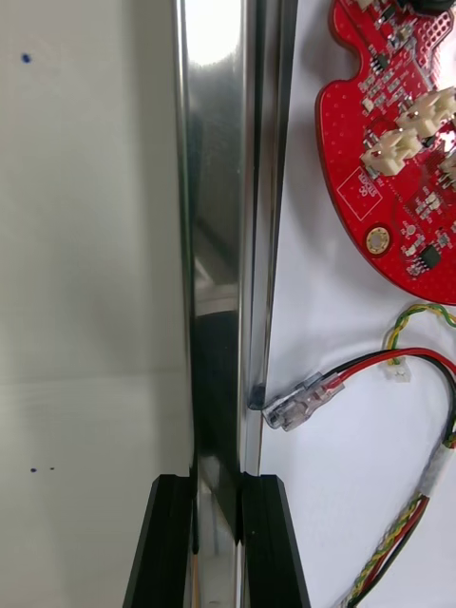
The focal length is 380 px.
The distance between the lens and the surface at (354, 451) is 15 centimeters.
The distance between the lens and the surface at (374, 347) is 13 centimeters.
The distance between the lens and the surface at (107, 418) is 12 centimeters.
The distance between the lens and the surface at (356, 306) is 12 centimeters.
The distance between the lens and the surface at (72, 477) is 13 centimeters.
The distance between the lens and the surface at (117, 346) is 12 centimeters.
